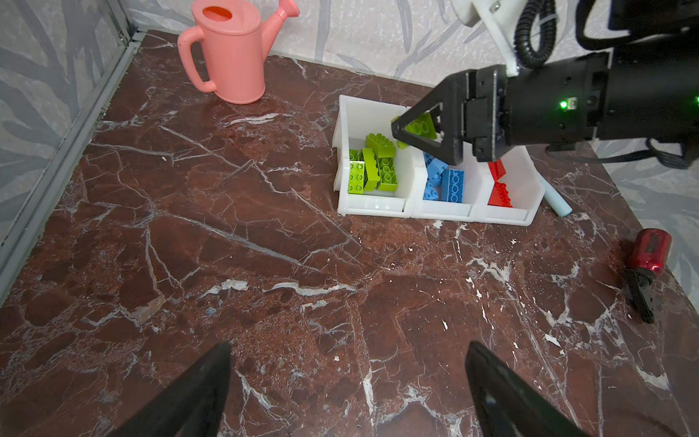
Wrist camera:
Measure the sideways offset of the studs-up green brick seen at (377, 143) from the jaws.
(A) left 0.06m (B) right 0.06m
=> (B) right 0.06m
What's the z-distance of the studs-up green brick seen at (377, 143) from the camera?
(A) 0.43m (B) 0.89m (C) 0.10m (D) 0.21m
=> (A) 0.43m
